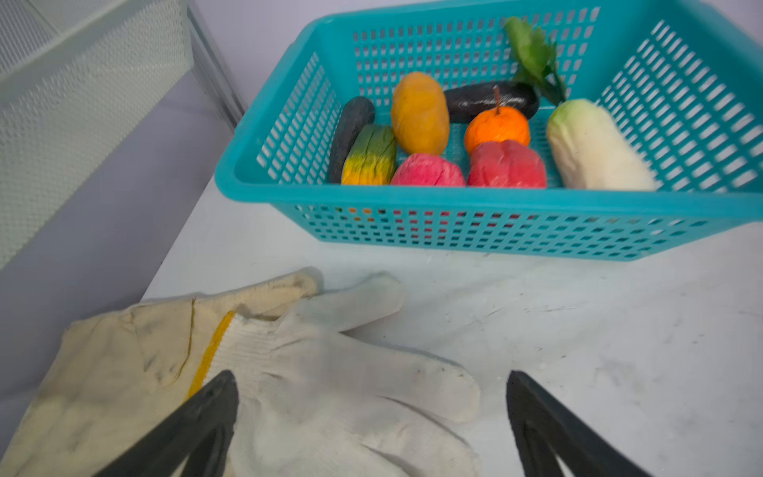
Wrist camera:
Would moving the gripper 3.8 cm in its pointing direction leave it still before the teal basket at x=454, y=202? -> Yes
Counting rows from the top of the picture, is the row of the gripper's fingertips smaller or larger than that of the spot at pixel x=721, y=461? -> Smaller
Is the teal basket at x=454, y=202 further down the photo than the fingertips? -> No
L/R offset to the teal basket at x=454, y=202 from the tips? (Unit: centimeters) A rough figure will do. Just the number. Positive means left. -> -4
